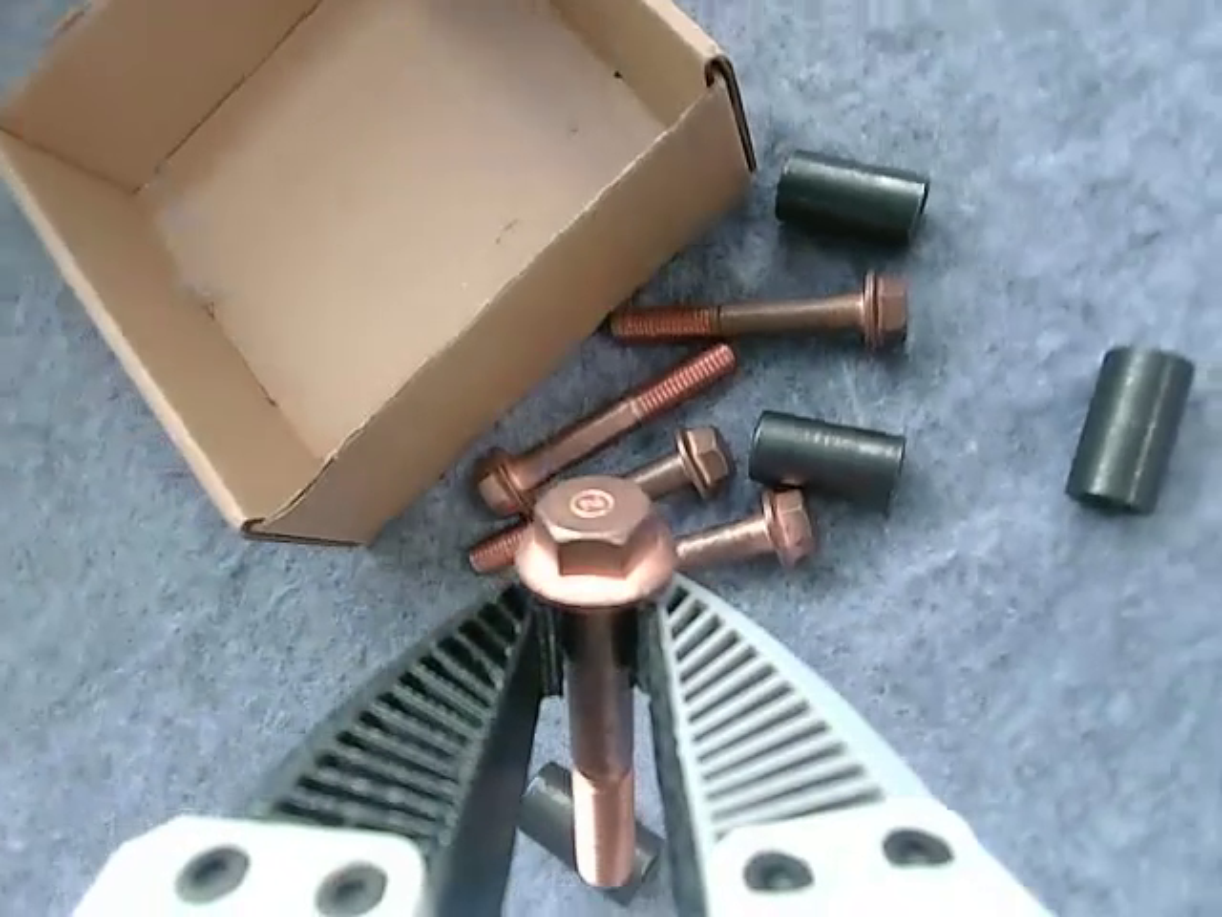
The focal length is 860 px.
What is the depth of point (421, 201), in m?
0.259
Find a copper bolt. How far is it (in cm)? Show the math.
Pixel: (506, 478)
Opposite edges: (484, 497), (691, 357)
Apparent size = sqrt((691 - 484)^2 + (497 - 357)^2) = 250 px
Real size: about 6.5 cm
Distance from the camera = focal length * real size / apparent size = 860 * 6.5 / 250 = 22.4 cm
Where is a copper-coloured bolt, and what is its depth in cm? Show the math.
Pixel: (875, 314)
Opposite edges: (621, 310), (905, 310)
Apparent size = 905 - 621 = 284 px
Real size: about 7.3 cm
Distance from the camera = focal length * real size / apparent size = 860 * 7.3 / 284 = 22.1 cm
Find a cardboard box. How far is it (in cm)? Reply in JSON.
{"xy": [337, 220], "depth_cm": 26.6}
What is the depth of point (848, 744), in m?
0.090
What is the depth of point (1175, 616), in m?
0.191
